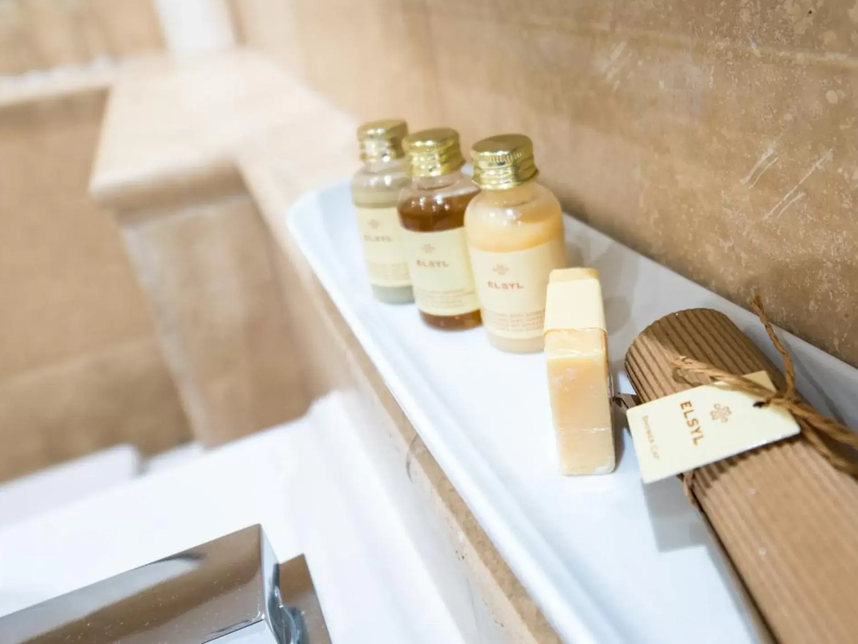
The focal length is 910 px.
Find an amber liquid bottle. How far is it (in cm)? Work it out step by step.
Location: (439, 230)
Endpoints: (429, 129), (446, 328)
Span in pixels = sqrt((446 - 429)^2 + (328 - 129)^2) = 200 px
True span ≈ 7.8 cm
Distance from the camera = focal length * true span / span in pixels = 910 * 7.8 / 200 = 35.5 cm
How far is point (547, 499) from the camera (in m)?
0.265
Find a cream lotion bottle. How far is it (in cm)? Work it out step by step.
Location: (512, 242)
Endpoints: (505, 134), (517, 350)
Span in pixels = sqrt((517 - 505)^2 + (350 - 134)^2) = 216 px
True span ≈ 7.6 cm
Distance from the camera = focal length * true span / span in pixels = 910 * 7.6 / 216 = 32.0 cm
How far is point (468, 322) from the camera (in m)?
0.361
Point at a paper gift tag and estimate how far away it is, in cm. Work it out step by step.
Location: (704, 428)
Endpoints: (634, 443), (791, 415)
Span in pixels = sqrt((791 - 634)^2 + (443 - 415)^2) = 159 px
True span ≈ 4.2 cm
Distance from the camera = focal length * true span / span in pixels = 910 * 4.2 / 159 = 24.0 cm
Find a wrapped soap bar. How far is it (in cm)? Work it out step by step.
Location: (578, 370)
Endpoints: (569, 268), (588, 474)
Span in pixels = sqrt((588 - 569)^2 + (474 - 268)^2) = 207 px
True span ≈ 6.0 cm
Distance from the camera = focal length * true span / span in pixels = 910 * 6.0 / 207 = 26.4 cm
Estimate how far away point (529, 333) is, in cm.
32.8
